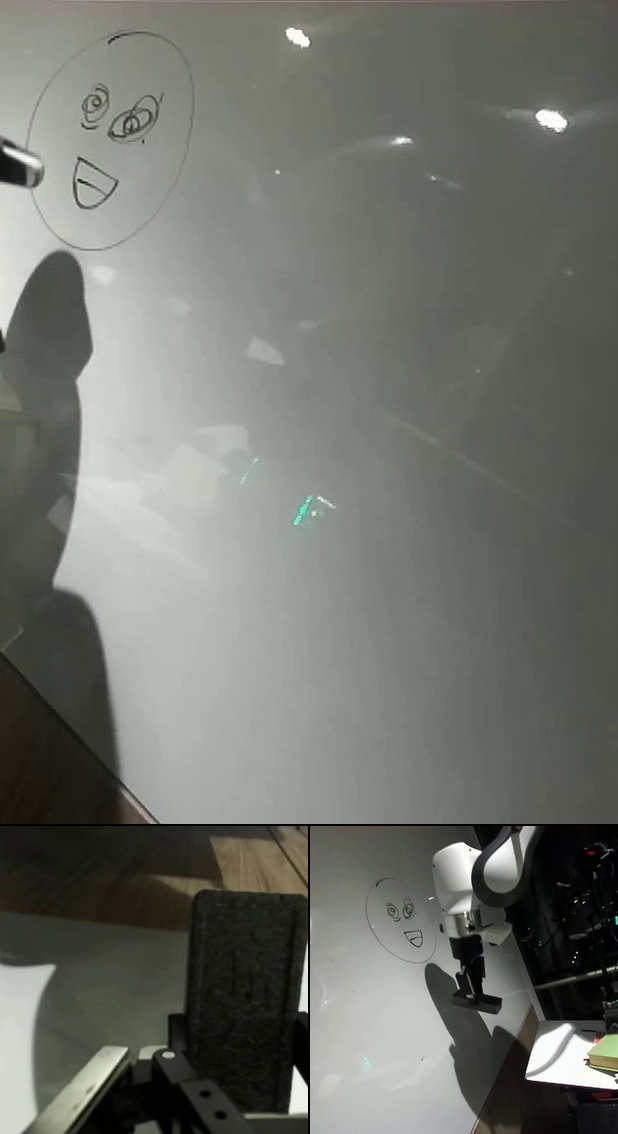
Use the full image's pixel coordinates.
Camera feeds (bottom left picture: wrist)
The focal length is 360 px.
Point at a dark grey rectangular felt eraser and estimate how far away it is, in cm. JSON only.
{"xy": [246, 969], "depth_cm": 15.4}
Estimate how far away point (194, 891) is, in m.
0.64
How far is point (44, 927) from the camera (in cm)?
47.6
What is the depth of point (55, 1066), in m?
0.30
